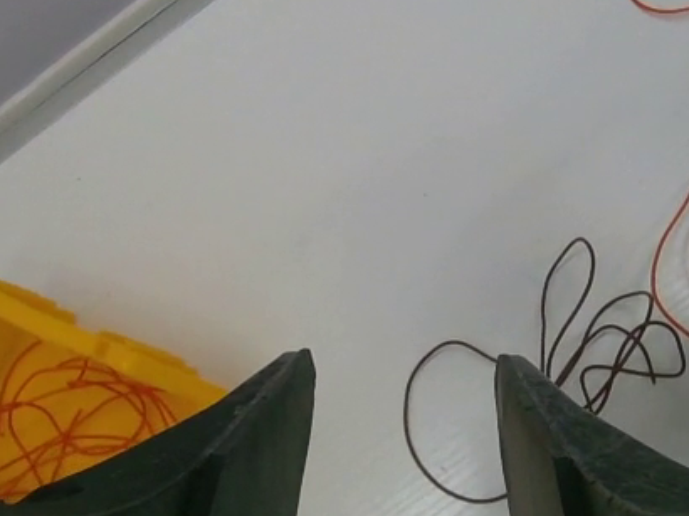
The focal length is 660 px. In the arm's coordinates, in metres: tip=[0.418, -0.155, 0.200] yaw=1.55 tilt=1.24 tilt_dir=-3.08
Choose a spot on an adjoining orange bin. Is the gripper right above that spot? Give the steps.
Adjoining orange bin: at (10, 397)
Spot straight below the gripper: (499, 449)
Error right in the picture: about -0.276 m
Error up in the picture: about 0.034 m
Picture right, in the arm's axes = (cos(yaw), sin(yaw)) = (cos(1.55), sin(1.55)) = (0.021, 1.000)
Picture up, in the arm's axes = (-sin(yaw), cos(yaw)) = (-1.000, 0.021)
Move = error right * picture right + error up * picture up = -0.276 * (0.021, 1.000) + 0.034 * (-1.000, 0.021) = (-0.040, -0.275) m
Target = tip + move = (0.418, -0.155) + (-0.040, -0.275) = (0.378, -0.430) m
Distance to move = sqrt((-0.040)^2 + (-0.275)^2) = 0.278 m
Lined up (within 0.02 m)? 0.278 >= 0.02, so no
